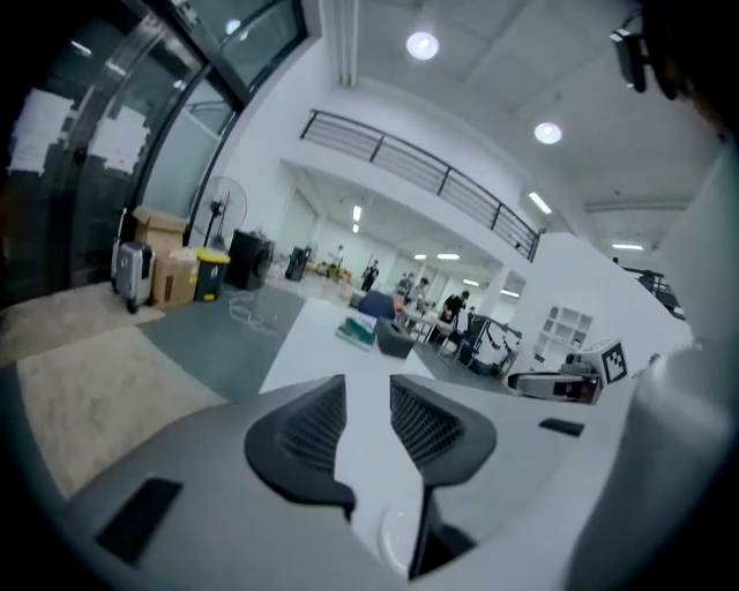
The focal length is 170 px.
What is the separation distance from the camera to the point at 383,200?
328.0cm

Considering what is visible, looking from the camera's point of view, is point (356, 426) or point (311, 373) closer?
point (356, 426)

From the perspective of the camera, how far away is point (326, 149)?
269.7 cm

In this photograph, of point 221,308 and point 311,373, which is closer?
point 311,373

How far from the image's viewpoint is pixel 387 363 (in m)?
0.651

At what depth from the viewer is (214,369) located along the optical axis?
3.072 ft

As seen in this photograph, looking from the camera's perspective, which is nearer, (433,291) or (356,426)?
(356,426)

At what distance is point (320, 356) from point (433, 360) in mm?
2939

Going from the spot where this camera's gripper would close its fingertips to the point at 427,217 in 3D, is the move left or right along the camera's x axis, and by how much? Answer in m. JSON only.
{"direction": "right", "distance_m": 1.164}

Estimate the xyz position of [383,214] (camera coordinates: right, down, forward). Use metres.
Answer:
(0.410, -2.006, 4.198)

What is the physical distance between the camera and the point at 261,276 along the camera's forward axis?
2.741m

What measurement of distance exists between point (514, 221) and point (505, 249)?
34.00 inches

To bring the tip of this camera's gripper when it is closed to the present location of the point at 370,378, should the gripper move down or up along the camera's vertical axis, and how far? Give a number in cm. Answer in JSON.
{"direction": "down", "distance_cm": 21.6}

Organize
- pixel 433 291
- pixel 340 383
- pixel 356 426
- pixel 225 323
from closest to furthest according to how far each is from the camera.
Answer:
pixel 340 383 → pixel 356 426 → pixel 225 323 → pixel 433 291

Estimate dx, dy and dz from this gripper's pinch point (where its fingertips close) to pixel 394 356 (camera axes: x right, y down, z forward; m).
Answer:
(0.106, 0.219, 0.606)

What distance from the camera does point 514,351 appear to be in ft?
9.557

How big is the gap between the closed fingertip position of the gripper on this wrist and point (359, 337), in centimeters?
59.5

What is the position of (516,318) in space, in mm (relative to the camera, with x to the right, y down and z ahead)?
(3528, 602, 3372)

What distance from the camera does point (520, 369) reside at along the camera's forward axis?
8.423ft

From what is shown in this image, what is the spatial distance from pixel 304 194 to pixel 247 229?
2284mm

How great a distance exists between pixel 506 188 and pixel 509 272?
208.3 cm

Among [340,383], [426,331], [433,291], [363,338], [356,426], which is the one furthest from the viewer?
[433,291]

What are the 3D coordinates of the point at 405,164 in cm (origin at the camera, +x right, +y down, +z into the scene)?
(77.0, -260.0, 301.5)

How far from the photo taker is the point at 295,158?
2.690 meters

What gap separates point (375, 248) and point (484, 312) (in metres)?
4.513

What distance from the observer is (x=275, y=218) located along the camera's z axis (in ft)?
11.345

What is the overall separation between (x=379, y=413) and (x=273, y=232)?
426.9 centimetres
